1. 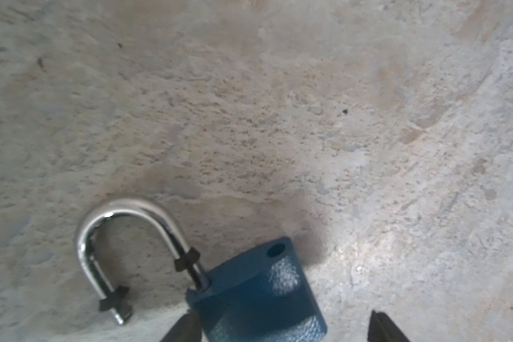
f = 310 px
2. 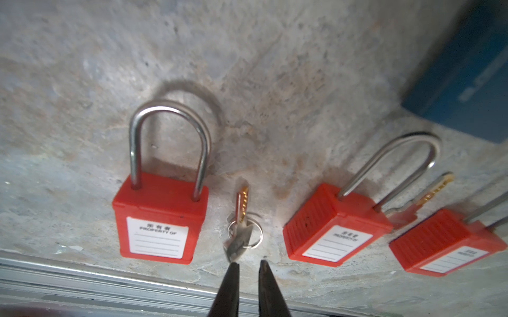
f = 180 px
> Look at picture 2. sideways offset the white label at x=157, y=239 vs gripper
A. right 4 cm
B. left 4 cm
B
